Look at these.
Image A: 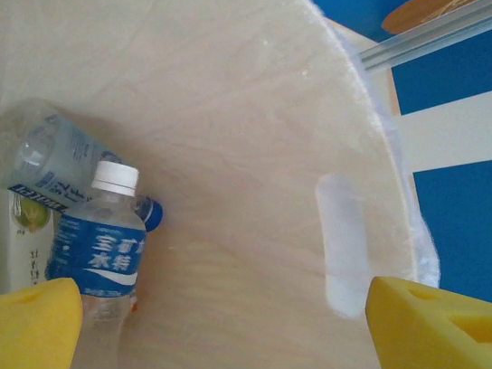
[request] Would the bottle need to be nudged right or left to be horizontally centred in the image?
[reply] right
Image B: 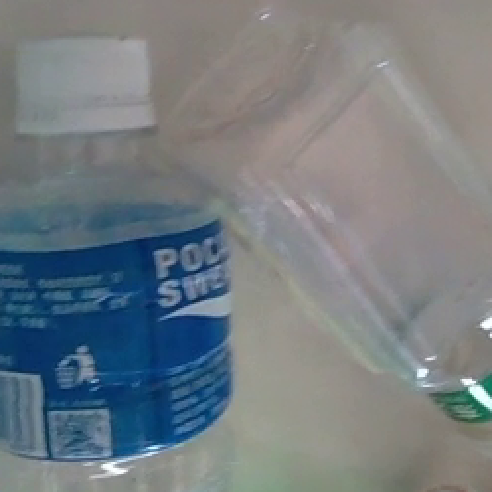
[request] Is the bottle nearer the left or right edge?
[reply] left
